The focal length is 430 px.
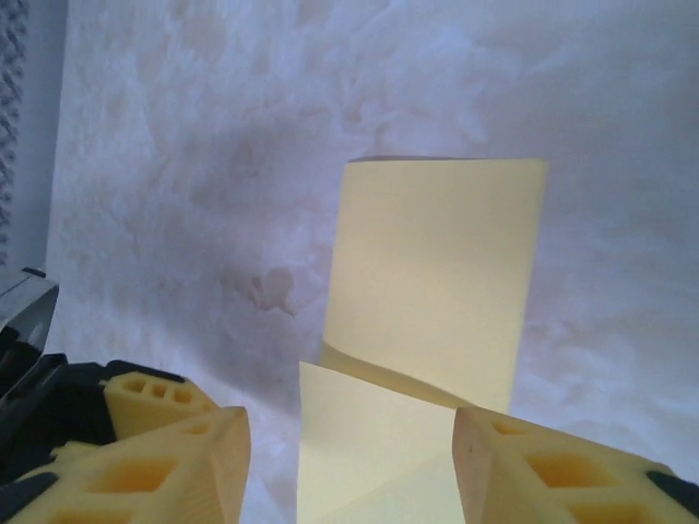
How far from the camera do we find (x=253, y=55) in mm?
283

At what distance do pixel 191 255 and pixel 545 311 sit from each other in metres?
0.26

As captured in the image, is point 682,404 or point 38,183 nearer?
point 682,404

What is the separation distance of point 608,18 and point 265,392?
239mm

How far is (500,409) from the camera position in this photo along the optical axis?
0.16 metres

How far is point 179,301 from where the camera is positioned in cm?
33.3

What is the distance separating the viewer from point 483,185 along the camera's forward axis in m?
0.17

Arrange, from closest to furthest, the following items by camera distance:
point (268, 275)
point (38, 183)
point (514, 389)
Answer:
point (514, 389)
point (268, 275)
point (38, 183)

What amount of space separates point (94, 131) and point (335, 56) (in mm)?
388

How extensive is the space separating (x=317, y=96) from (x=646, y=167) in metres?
0.17

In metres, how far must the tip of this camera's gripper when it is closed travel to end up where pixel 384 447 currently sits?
0.12

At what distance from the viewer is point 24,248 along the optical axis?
2.022 ft

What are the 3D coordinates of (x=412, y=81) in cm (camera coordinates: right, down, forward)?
(2.9, -8.5, 19.7)

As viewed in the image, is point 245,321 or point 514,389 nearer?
point 514,389

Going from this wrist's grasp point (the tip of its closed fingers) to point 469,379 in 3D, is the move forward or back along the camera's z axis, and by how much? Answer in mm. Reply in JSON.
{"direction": "forward", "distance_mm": 78}

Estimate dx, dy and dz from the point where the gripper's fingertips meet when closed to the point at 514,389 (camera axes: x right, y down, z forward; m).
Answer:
(0.061, 0.010, 0.066)

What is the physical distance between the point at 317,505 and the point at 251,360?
9.1 centimetres

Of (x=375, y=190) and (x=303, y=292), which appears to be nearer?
(x=375, y=190)

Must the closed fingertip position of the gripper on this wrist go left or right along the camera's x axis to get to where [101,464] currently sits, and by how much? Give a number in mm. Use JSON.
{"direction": "left", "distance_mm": 40}

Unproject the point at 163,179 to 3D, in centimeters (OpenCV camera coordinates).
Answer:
(-15.8, -7.4, 36.3)

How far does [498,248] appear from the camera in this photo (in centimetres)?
16.6

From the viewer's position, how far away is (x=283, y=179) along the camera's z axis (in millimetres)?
256

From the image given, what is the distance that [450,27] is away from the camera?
0.18 metres

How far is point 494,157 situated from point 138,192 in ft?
1.12

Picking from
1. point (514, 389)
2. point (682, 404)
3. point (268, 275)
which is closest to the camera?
point (682, 404)

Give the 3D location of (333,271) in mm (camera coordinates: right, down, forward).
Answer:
(-8, 2, 224)

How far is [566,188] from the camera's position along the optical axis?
0.495 ft
